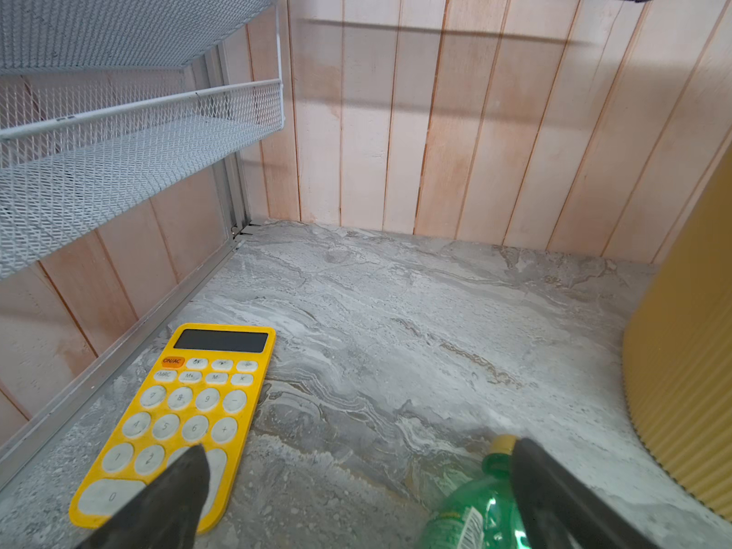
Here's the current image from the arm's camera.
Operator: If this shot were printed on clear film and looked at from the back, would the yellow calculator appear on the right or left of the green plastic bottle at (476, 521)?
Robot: right
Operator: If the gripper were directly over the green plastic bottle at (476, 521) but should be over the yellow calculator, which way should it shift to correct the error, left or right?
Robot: left
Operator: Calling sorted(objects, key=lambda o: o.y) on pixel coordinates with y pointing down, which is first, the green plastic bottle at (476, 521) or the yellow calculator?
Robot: the yellow calculator
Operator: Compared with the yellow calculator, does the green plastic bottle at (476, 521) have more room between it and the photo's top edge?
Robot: yes
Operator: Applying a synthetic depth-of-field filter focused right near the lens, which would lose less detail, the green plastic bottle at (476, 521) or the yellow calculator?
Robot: the green plastic bottle
